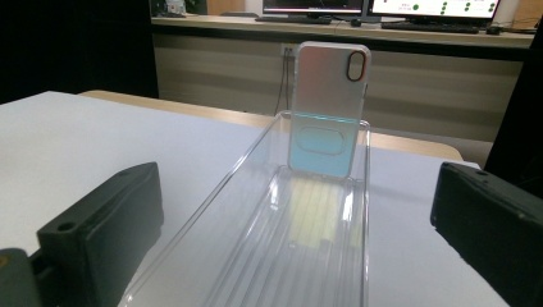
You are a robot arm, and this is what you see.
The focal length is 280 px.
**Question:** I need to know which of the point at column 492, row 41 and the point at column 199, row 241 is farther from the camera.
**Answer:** the point at column 492, row 41

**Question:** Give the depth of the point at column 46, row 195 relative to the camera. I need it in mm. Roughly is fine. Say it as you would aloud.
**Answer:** two hundred ninety-two millimetres

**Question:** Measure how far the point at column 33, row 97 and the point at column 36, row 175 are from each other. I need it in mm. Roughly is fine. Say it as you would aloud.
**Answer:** three hundred forty millimetres

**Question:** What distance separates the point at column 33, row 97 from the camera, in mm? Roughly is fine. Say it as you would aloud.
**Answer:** five hundred fifty-seven millimetres

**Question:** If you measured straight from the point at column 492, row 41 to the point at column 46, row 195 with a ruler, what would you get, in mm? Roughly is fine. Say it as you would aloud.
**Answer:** one thousand five hundred seventy-nine millimetres

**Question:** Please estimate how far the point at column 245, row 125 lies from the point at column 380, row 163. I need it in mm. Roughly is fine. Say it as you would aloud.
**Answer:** two hundred sixteen millimetres

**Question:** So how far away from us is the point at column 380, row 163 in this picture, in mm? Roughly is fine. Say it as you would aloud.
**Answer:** three hundred sixty-five millimetres

